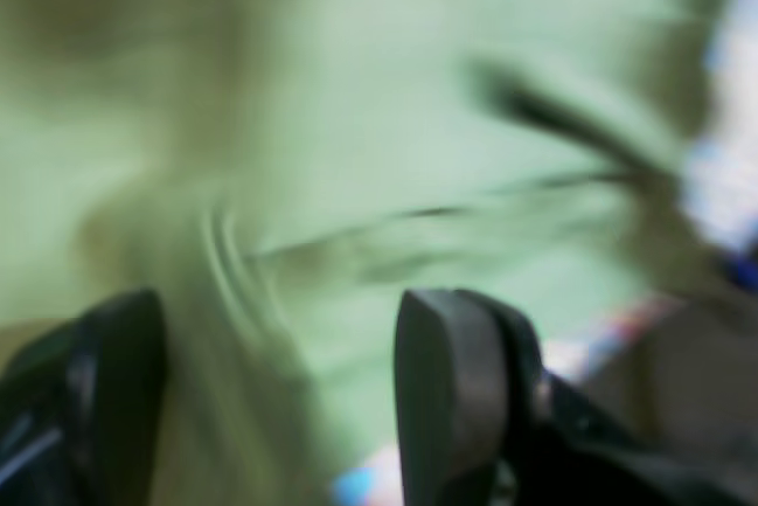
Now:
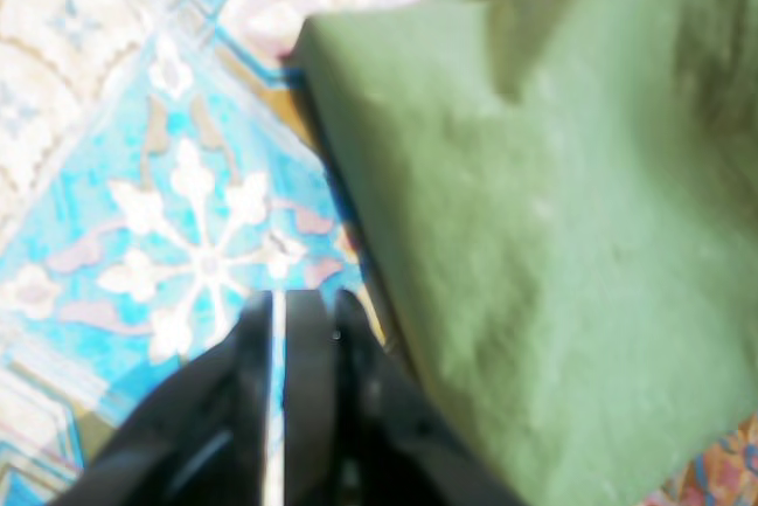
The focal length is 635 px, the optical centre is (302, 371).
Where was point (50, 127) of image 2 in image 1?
out of view
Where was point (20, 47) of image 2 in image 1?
out of view
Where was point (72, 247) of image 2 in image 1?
out of view
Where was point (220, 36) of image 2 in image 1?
out of view
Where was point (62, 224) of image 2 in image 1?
out of view
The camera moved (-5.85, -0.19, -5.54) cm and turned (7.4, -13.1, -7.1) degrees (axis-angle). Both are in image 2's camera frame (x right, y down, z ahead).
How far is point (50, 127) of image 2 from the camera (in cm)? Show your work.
In image 1: out of view, so can't triangulate
Depth ≈ 15.7 cm
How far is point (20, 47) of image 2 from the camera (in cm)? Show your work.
In image 1: out of view, so can't triangulate
Depth ≈ 15.3 cm
